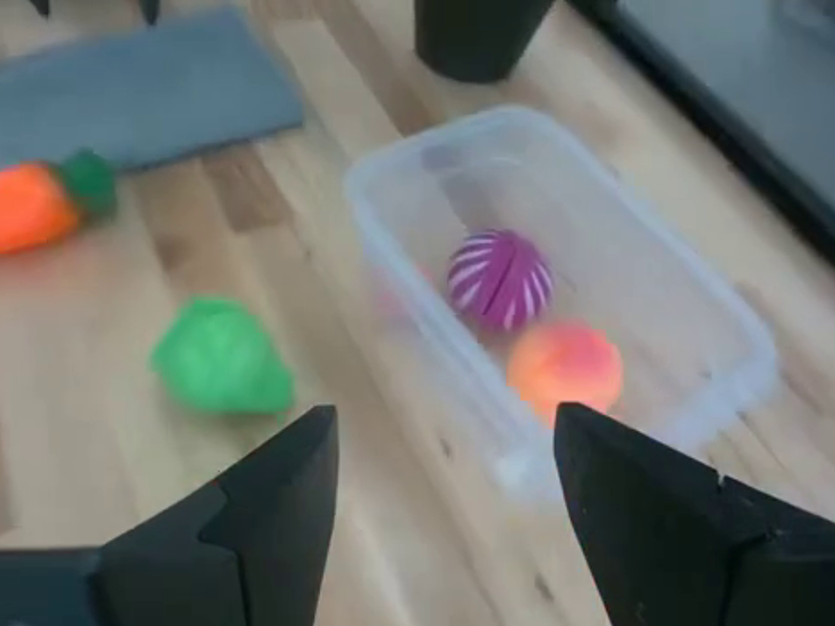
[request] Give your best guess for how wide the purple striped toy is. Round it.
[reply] 5 cm
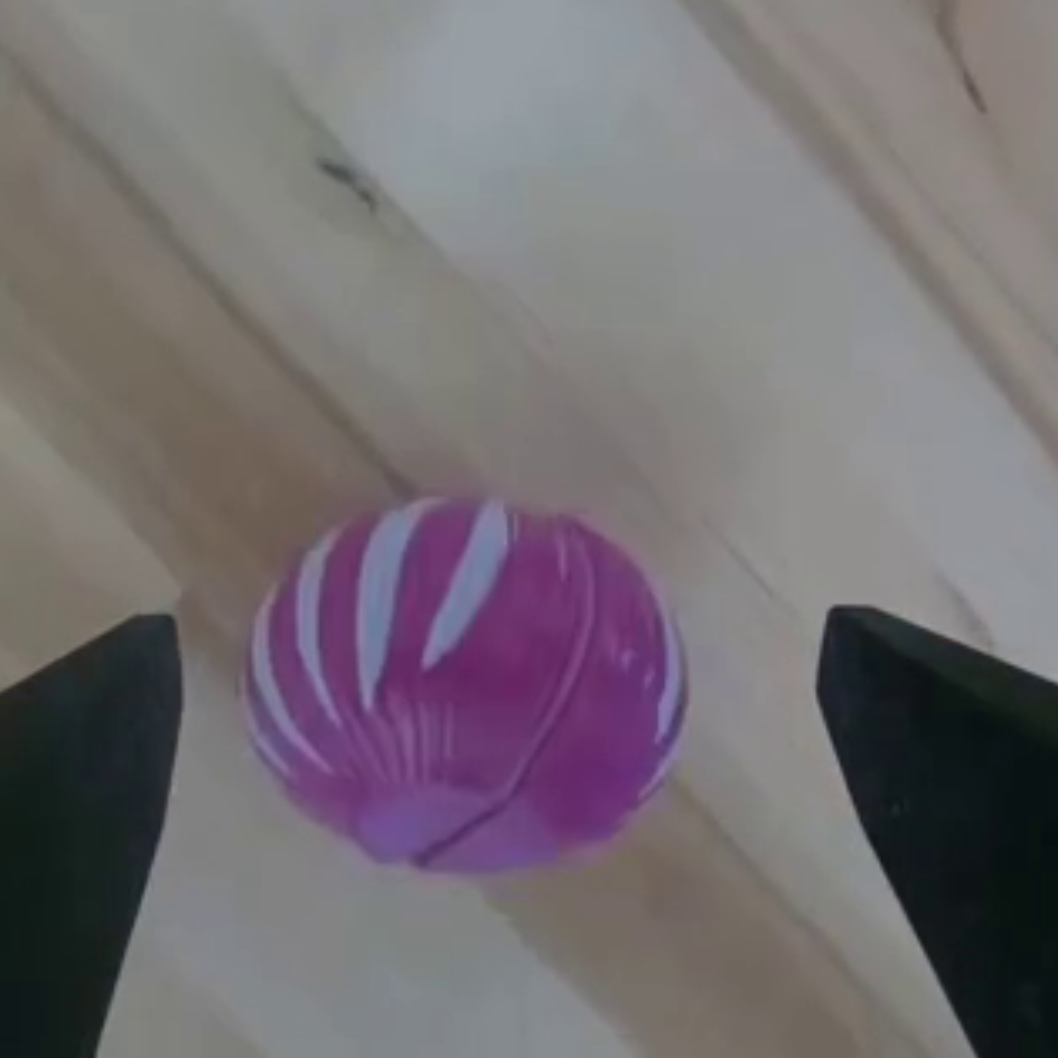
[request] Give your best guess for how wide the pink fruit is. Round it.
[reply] 5 cm
